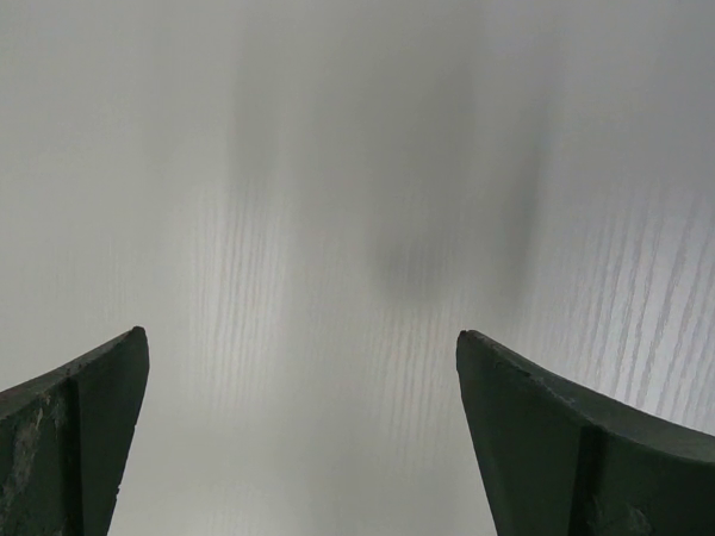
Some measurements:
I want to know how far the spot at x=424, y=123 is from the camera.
The distance from the camera to the spot at x=424, y=123 is 0.249 meters.

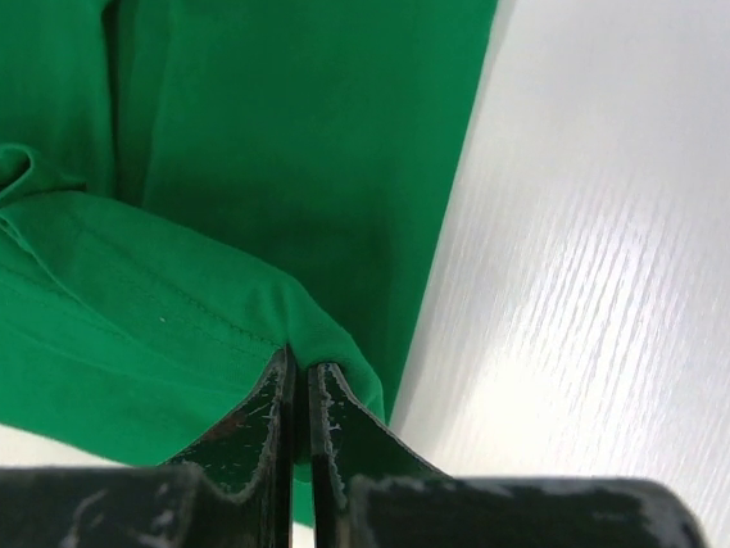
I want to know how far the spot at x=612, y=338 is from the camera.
The distance from the camera to the spot at x=612, y=338 is 0.205 meters.

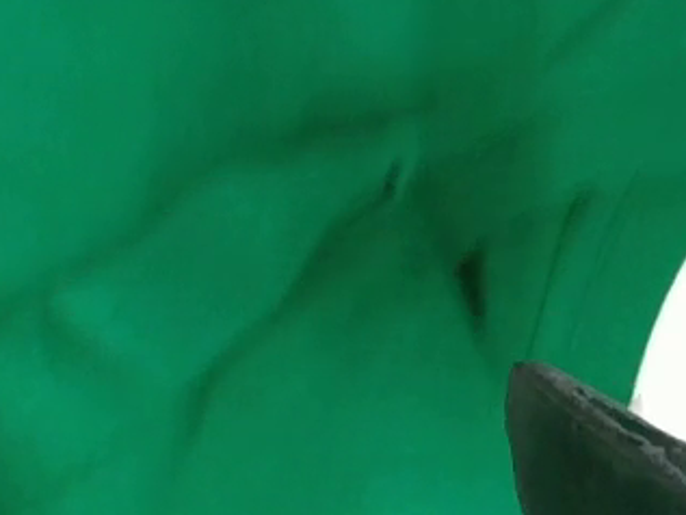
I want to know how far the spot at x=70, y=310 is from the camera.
The distance from the camera to the spot at x=70, y=310 is 0.223 meters.

